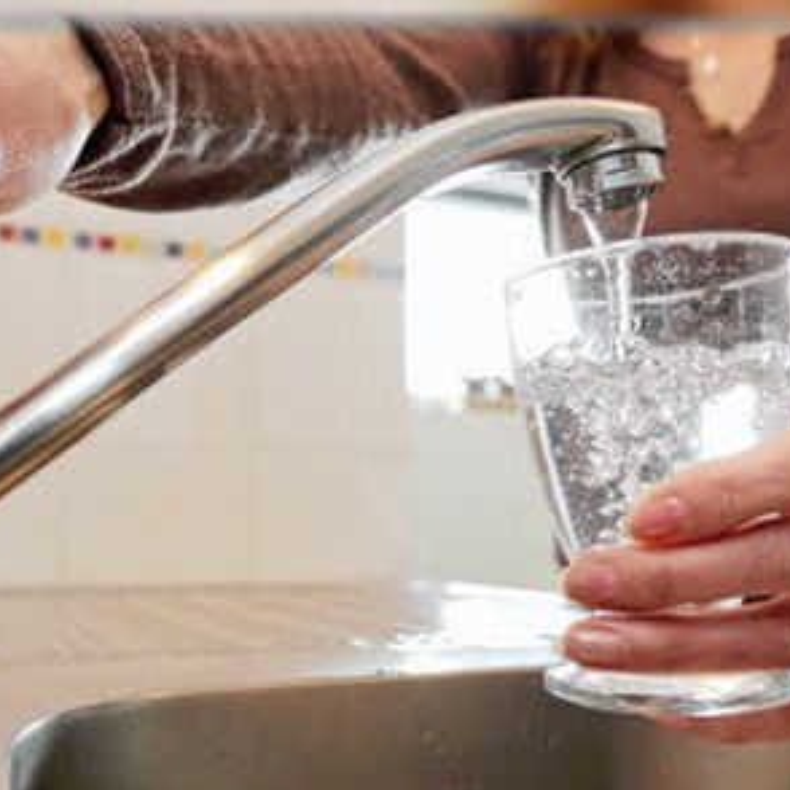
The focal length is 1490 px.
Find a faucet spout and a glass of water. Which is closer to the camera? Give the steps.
Faucet spout: pixel (135, 366), depth ≈ 27.2 cm
Glass of water: pixel (654, 407), depth ≈ 32.8 cm
Depths: 27.2 < 32.8
Answer: faucet spout
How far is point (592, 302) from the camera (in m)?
0.336
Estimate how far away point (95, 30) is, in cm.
37.2
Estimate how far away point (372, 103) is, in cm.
55.0
